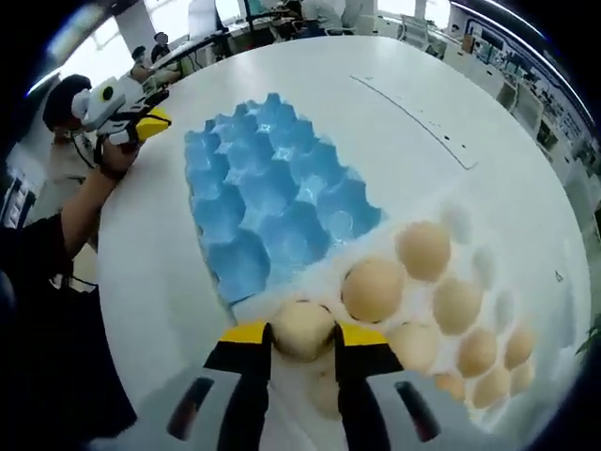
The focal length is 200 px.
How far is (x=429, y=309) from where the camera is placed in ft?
0.37

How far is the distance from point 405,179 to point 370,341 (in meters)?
0.17

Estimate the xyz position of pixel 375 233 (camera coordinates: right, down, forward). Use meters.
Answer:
(0.052, 0.000, 0.136)

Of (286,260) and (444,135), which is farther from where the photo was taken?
(444,135)

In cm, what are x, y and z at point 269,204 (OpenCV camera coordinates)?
(-2.8, -2.4, 16.0)

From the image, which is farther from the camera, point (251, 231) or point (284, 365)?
point (251, 231)

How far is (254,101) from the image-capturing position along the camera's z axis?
225mm

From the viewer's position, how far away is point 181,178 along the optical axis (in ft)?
0.72

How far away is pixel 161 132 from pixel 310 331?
431 millimetres

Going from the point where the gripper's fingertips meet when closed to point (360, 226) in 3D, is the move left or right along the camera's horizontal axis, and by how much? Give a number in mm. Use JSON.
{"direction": "right", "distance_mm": 33}

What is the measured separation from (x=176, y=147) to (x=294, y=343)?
324 mm

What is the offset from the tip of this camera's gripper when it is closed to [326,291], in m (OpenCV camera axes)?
(0.003, -0.017, -0.004)

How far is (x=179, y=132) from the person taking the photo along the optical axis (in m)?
0.27

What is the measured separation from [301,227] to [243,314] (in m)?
0.08

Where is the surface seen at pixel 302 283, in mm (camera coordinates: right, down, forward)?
(-1, 33, 127)

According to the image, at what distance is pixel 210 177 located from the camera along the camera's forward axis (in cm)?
17.9

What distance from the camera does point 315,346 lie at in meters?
0.10

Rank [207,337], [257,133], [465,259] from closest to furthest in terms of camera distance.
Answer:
[465,259], [207,337], [257,133]

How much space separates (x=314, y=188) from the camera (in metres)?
0.16

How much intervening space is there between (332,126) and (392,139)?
0.08 m

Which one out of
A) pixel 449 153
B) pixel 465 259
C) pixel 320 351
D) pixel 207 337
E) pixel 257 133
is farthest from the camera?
pixel 449 153

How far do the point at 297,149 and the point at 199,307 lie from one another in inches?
6.89

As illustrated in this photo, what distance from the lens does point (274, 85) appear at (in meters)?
0.30

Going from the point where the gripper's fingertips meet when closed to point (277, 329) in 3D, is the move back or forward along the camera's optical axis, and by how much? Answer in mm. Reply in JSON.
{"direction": "back", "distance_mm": 24}

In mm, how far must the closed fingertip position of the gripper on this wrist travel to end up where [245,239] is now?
77

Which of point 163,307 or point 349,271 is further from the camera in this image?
point 163,307

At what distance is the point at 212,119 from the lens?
213 millimetres
